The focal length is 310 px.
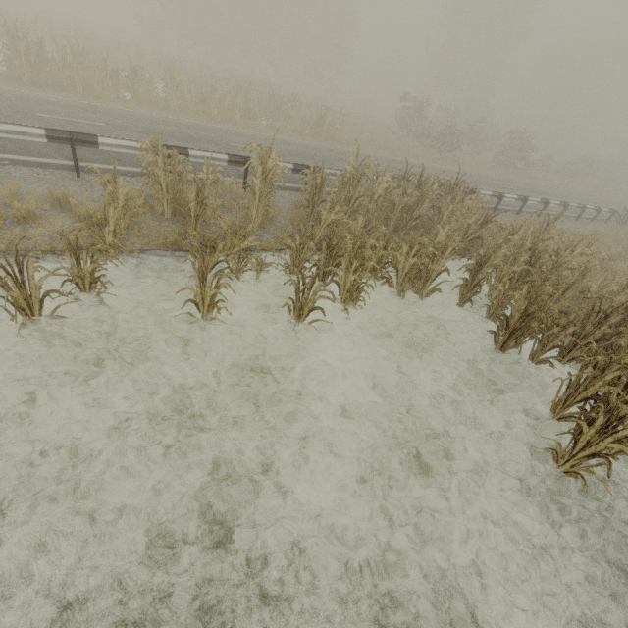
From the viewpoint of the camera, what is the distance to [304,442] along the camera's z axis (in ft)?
14.9

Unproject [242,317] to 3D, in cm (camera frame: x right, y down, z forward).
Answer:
(-143, 7, 629)

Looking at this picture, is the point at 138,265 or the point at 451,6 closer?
the point at 138,265

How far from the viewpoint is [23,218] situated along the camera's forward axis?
5590mm

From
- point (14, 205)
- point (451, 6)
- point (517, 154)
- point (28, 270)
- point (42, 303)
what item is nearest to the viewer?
point (28, 270)

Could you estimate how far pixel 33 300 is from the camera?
424 cm

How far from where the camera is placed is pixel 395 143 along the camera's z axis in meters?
22.7

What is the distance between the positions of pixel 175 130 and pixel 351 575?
14.2 meters

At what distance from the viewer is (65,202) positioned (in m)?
6.30

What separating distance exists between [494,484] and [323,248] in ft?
15.9

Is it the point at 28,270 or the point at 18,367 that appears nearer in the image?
the point at 28,270

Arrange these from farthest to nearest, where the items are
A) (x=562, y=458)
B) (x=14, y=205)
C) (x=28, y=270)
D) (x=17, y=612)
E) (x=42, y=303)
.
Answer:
(x=14, y=205) → (x=562, y=458) → (x=42, y=303) → (x=28, y=270) → (x=17, y=612)

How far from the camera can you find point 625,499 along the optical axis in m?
4.61

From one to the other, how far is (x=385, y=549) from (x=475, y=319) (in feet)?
19.0

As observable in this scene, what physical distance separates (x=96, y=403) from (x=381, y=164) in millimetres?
16429

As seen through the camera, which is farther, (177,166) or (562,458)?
(177,166)

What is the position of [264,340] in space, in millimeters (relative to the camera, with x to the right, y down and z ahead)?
(-936, 510, 5930)

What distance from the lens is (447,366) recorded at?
20.7 feet

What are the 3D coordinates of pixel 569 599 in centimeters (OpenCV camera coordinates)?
(291, 325, 358)
